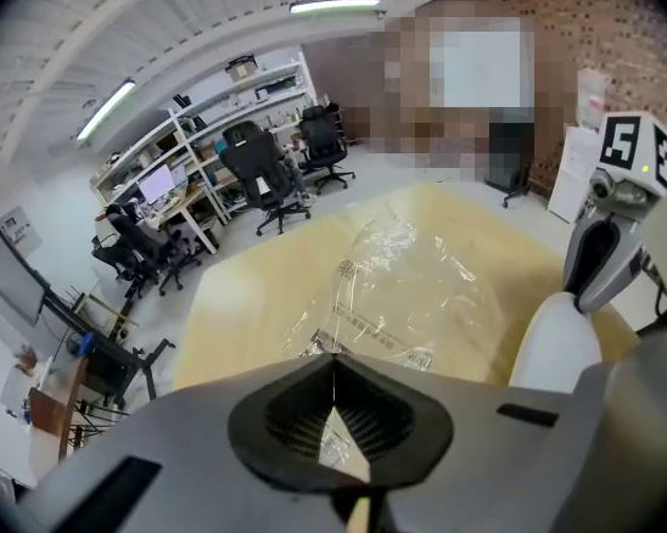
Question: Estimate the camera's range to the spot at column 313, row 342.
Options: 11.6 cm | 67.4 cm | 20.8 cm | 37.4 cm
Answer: 20.8 cm

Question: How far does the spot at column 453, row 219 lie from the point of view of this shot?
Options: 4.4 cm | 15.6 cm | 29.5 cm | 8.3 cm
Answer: 29.5 cm

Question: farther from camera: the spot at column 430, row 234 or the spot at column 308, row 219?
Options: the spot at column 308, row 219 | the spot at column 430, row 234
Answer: the spot at column 308, row 219

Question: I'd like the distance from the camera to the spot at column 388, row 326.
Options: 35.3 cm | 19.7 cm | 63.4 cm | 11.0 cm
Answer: 19.7 cm

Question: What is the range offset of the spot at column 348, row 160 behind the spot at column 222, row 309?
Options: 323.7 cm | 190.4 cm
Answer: 323.7 cm

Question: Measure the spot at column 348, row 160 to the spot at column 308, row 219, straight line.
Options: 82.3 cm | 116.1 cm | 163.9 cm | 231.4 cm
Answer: 231.4 cm

